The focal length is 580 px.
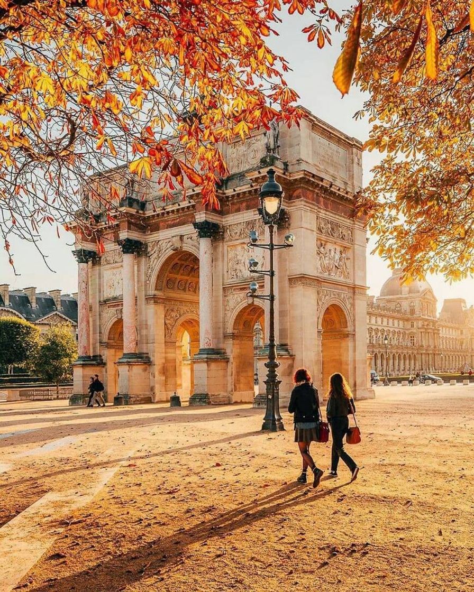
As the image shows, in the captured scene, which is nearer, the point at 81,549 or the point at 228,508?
the point at 81,549

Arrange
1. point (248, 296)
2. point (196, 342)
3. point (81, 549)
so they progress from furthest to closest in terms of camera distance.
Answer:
point (196, 342), point (248, 296), point (81, 549)

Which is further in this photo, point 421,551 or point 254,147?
point 254,147

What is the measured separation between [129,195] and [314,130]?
10341 millimetres

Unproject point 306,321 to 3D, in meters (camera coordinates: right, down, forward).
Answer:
(3.00, 1.08, 24.95)

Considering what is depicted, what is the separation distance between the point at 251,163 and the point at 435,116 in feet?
58.6

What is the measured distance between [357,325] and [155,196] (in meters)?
12.7

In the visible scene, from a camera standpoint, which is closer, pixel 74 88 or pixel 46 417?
pixel 74 88

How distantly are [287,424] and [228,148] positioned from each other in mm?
15489

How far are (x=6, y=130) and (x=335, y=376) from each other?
627cm

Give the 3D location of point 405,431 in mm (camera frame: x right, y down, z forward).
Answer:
(4381, 3529, 15055)

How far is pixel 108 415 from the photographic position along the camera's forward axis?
23.0 metres

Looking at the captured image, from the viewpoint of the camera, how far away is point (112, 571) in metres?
5.40

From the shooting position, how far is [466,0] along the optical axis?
7.99 m

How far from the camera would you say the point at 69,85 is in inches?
309

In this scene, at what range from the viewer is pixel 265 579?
5.12 metres

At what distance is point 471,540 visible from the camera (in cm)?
605

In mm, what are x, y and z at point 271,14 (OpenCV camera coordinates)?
(374, -3045, 6246)

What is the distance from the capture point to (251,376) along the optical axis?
2856cm

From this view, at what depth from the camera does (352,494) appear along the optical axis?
8164mm

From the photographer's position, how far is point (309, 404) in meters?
9.07

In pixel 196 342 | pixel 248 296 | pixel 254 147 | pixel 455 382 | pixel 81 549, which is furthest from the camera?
pixel 455 382

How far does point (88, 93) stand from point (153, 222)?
2334cm
